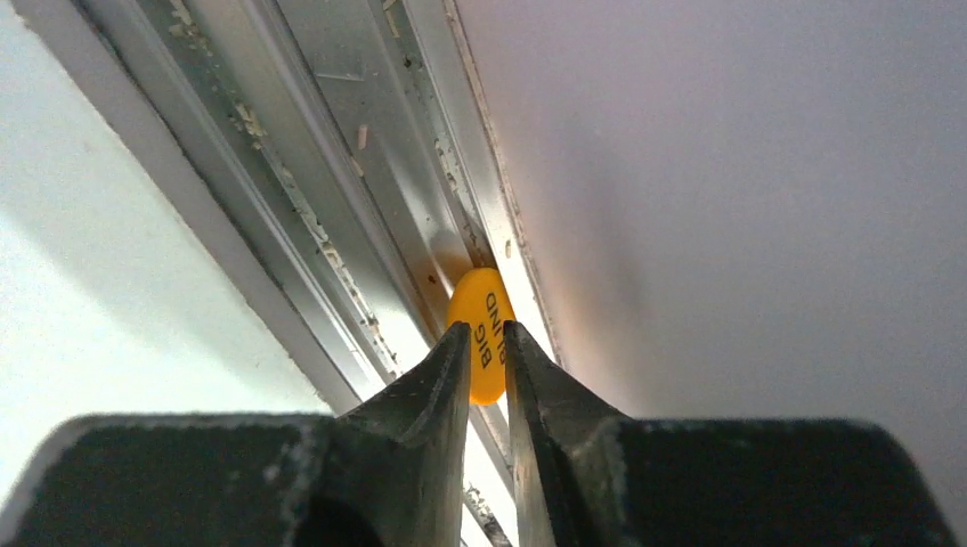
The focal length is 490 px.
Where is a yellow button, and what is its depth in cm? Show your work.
Pixel: (481, 308)
Endpoints: (466, 274), (503, 392)
Span in pixels = √((503 - 466)² + (392 - 274)²) = 124 px
Actual span ≈ 4.2 cm
Distance from the camera = focal length × actual span / span in pixels = 490 × 4.2 / 124 = 16.6 cm
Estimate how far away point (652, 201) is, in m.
0.150
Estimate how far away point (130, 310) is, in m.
0.098
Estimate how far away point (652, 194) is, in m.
0.148
